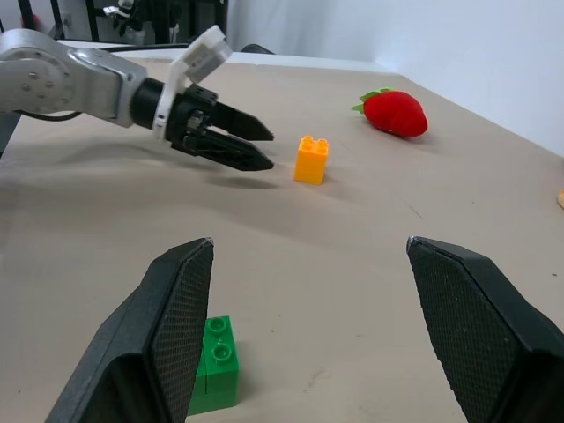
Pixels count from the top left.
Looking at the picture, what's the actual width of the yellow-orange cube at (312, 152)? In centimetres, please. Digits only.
2.9
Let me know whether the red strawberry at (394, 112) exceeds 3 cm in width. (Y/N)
Y.
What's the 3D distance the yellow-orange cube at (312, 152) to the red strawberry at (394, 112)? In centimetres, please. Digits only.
20.5
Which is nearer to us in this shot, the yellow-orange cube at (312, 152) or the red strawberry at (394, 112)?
yellow-orange cube
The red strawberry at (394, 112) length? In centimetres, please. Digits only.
9.3
